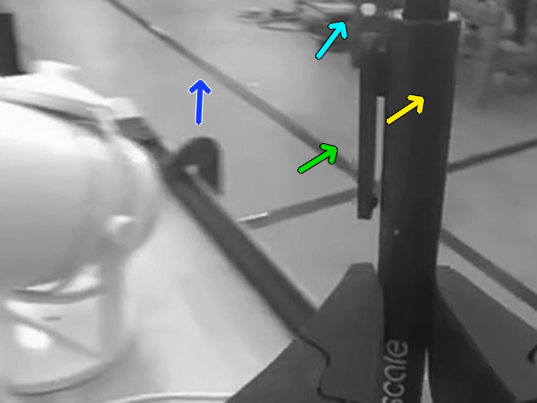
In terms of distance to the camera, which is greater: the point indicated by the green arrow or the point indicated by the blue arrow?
The point indicated by the blue arrow
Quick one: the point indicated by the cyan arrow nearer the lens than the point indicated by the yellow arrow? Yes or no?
No
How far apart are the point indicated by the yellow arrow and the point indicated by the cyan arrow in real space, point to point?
3.86 m
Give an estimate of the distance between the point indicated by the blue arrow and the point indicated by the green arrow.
0.95 m
